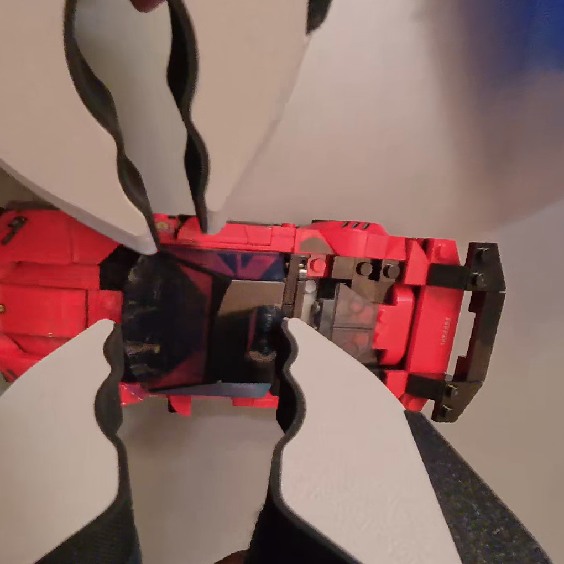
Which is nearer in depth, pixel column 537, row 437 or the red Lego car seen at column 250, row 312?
The red Lego car seen at column 250, row 312 is closest.
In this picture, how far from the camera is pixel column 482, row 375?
About 0.171 m from the camera.
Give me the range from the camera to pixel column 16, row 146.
Estimated at 0.083 m.
